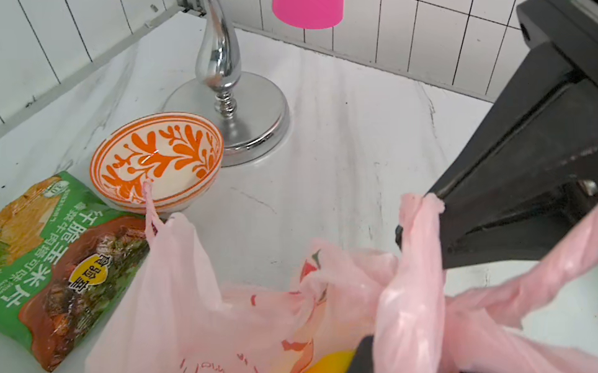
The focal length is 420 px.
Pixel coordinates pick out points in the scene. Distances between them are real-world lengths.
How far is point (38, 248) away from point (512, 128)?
0.44 meters

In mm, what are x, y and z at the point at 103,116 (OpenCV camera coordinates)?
(-224, -85, 578)

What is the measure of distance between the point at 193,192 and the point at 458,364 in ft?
1.26

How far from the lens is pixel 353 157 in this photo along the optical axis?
1.706ft

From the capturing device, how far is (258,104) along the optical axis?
559 mm

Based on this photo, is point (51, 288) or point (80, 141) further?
point (80, 141)

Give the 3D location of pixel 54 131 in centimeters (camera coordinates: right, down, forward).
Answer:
(-26.7, -6.6, 56.4)

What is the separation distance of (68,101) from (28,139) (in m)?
0.06

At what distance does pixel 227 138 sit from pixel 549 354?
1.567 feet

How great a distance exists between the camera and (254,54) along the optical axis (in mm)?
654

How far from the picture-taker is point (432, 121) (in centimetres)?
55.2

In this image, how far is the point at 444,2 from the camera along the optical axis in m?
0.56

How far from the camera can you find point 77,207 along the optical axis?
1.509 feet

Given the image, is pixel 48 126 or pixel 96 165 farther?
pixel 48 126

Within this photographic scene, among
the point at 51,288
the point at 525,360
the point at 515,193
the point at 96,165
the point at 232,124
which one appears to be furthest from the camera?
the point at 232,124

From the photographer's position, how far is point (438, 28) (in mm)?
596

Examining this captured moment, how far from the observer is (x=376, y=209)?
47.4cm

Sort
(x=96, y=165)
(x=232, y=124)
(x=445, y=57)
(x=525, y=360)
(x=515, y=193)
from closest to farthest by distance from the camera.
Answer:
(x=525, y=360), (x=515, y=193), (x=96, y=165), (x=232, y=124), (x=445, y=57)

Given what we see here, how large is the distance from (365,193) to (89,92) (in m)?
0.38

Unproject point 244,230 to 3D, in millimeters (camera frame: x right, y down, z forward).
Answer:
(-48, 39, 467)

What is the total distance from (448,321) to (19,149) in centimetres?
57.1

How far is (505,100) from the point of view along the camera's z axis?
0.12 m
